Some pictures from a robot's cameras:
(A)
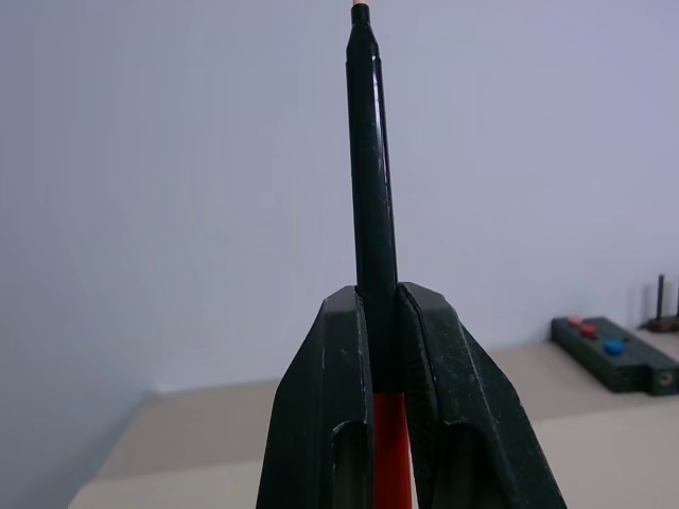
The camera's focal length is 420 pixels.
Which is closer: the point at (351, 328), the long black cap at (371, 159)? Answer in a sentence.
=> The point at (351, 328) is nearer.
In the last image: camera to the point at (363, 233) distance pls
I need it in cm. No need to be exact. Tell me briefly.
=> About 10 centimetres.
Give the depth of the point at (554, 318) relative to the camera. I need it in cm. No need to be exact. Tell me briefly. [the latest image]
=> Looks like 70 centimetres.
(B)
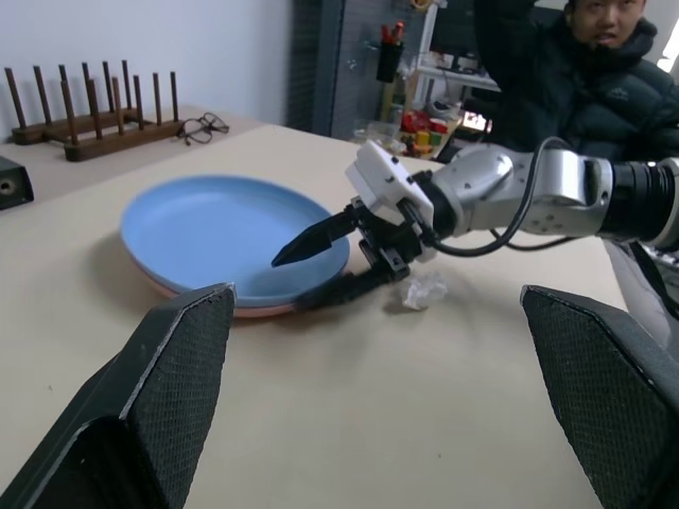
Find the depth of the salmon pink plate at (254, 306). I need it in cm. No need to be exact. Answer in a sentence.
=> The depth is 31 centimetres.
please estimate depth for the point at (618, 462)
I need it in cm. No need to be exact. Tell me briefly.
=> Approximately 7 centimetres.
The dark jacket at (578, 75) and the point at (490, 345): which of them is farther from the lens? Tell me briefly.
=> the dark jacket at (578, 75)
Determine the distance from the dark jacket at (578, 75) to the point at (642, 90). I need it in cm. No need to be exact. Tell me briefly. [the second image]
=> Estimated: 14 centimetres.
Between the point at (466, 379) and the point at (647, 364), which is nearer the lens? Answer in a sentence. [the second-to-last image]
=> The point at (466, 379) is closer to the camera.
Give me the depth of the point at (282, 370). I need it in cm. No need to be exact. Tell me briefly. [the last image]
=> Roughly 28 centimetres.
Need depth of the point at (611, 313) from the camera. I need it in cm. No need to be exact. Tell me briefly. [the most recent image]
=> Roughly 8 centimetres from the viewpoint.
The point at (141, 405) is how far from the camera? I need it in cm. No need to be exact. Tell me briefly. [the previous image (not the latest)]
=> Somewhere near 64 centimetres.
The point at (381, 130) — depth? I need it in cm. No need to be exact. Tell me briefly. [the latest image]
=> Depth: 151 centimetres.
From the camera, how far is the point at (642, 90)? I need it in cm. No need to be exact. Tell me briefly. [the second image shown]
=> About 95 centimetres from the camera.
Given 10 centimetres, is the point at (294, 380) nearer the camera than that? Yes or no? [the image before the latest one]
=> yes
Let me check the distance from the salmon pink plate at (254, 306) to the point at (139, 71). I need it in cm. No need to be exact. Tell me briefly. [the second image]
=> Around 66 centimetres.
